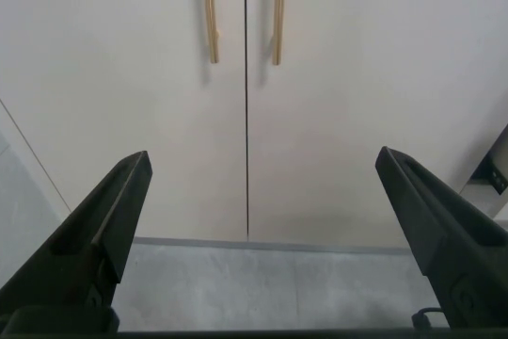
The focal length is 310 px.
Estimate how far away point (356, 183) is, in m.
0.53
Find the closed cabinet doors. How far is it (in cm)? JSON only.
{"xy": [338, 141], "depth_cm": 46.7}
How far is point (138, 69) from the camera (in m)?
0.40
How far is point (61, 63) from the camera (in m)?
0.41
